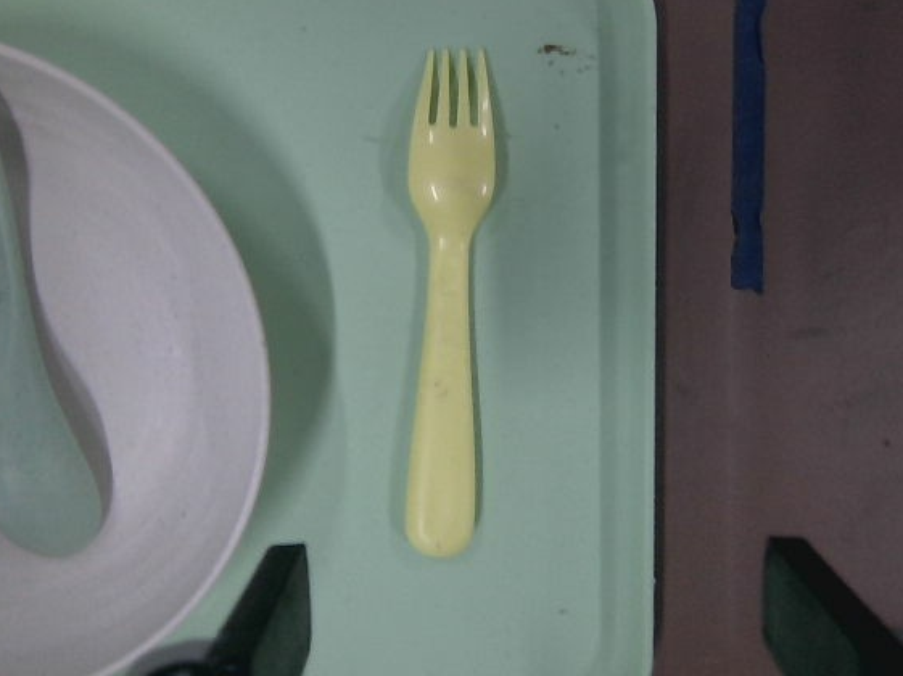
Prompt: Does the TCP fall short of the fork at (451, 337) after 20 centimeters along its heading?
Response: No

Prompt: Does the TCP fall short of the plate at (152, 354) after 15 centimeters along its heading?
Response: No

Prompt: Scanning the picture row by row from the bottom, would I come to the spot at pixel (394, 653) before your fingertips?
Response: Yes.

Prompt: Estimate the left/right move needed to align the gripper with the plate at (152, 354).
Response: Approximately 112 millimeters to the left.

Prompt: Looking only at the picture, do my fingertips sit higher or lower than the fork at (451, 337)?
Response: In the picture, the fingertips appear lower than the fork at (451, 337).

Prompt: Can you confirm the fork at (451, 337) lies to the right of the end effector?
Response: No

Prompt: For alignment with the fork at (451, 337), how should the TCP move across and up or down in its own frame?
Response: Move 21 millimeters to the left and 36 millimeters up.

